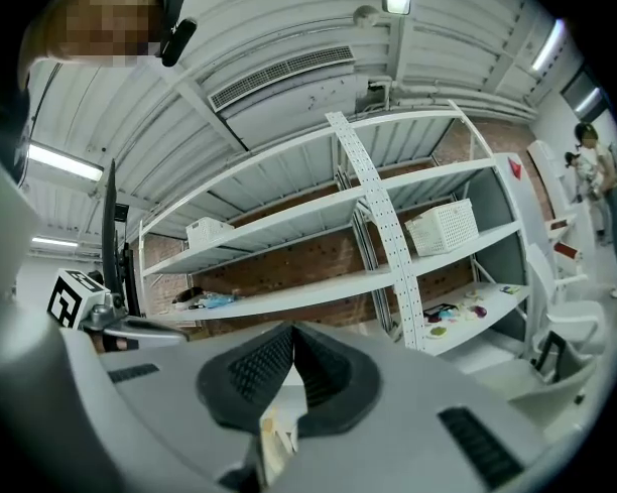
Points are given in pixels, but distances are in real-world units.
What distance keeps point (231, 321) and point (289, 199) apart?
1.402 metres

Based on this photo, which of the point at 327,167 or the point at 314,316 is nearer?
the point at 327,167

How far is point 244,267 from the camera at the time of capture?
1448mm

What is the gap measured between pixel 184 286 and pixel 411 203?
104.03 inches

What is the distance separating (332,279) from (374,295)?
0.387 metres

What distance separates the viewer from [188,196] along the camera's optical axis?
89.2 centimetres

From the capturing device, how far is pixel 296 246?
1.377 m

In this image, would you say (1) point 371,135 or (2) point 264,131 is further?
(2) point 264,131

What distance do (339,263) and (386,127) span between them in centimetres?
106.5

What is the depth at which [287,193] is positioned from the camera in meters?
1.346

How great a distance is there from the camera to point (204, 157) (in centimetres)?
155.9

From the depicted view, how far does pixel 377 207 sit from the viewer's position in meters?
0.650

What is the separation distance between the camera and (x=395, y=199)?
0.951m

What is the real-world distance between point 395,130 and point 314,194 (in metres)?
0.825

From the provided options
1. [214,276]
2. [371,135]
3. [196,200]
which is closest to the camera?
[371,135]

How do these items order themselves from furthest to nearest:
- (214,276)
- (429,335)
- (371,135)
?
1. (214,276)
2. (371,135)
3. (429,335)

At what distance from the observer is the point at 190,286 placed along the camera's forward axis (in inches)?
58.89

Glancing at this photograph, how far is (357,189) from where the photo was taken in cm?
67.5

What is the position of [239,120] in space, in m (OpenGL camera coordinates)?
(-0.596, 1.128, -1.050)

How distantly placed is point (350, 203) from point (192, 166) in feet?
7.004

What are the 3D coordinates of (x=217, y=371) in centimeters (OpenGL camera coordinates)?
(-3.8, -5.4, -4.7)

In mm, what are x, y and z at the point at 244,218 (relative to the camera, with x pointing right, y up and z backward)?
(-654, 292, -1472)

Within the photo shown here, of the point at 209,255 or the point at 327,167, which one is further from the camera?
the point at 327,167
